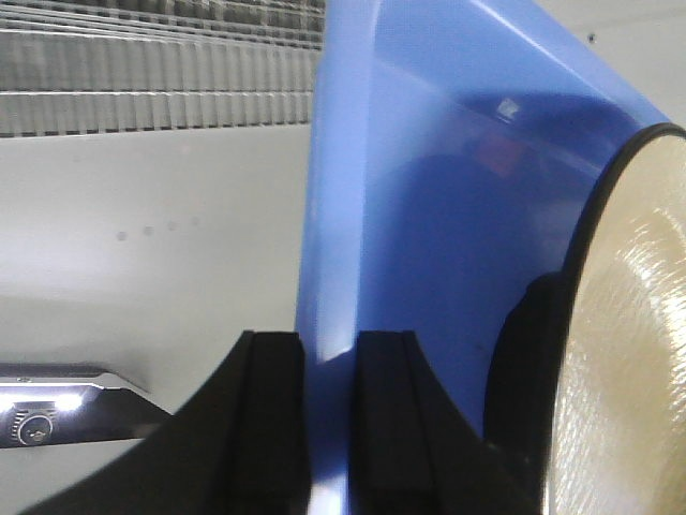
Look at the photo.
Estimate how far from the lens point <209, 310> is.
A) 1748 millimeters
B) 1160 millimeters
B
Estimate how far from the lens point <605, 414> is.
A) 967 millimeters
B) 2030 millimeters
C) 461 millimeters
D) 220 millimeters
D
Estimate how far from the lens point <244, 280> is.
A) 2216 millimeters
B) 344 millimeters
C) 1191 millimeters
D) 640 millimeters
C
